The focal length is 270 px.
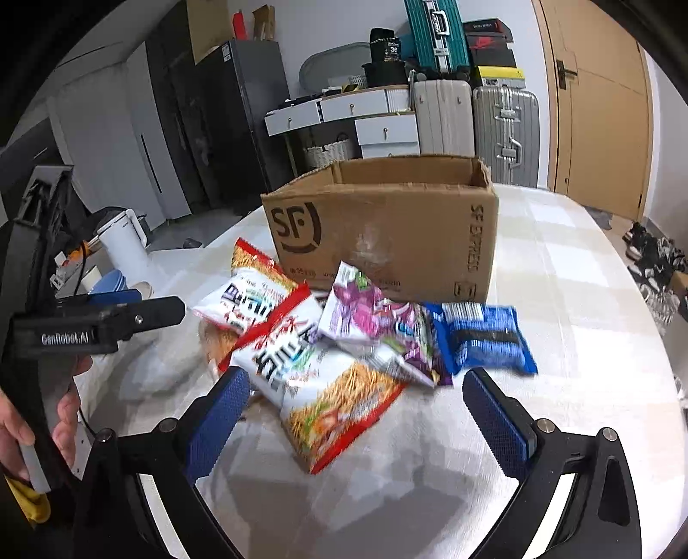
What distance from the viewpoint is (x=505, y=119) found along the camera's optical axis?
1.112 meters

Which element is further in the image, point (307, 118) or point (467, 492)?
point (307, 118)

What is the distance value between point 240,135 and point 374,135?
1.127 m

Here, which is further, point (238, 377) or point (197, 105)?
point (197, 105)

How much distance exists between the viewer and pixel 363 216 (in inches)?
8.10

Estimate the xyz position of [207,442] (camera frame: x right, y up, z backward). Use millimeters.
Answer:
(-47, -46, -65)

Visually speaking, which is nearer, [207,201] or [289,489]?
[289,489]

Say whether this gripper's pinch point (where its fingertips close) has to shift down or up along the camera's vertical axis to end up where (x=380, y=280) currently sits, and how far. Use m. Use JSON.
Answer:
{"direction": "up", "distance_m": 0.053}

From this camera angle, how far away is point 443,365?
0.552ft

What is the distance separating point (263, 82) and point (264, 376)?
8.228 feet

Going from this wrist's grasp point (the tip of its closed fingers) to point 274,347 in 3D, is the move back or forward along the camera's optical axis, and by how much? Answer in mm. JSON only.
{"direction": "forward", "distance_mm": 26}

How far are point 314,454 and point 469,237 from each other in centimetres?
18.3

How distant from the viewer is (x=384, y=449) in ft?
0.474

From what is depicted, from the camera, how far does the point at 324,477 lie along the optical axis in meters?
0.134

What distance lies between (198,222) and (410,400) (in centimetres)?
314.8

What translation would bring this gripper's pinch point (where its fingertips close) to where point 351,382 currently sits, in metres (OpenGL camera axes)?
(-0.004, -0.014, -0.022)

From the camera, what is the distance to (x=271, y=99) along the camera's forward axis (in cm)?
173.5

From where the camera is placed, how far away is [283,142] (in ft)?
6.455

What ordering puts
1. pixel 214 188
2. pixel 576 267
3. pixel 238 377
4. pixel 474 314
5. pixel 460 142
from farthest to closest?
pixel 214 188 > pixel 460 142 > pixel 576 267 > pixel 474 314 > pixel 238 377

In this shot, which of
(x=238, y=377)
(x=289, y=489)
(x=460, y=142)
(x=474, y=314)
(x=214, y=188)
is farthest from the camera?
(x=214, y=188)

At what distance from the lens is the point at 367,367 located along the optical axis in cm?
16.1

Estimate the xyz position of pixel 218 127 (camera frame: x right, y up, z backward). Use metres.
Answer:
(-1.234, 1.522, -1.754)

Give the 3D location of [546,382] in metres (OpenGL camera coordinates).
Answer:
(0.141, -0.063, -0.152)

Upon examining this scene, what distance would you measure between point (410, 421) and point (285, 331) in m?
0.100

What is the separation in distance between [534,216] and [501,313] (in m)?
0.291

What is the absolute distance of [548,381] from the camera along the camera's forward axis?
153mm

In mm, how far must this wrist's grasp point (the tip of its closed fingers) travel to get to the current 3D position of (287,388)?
44
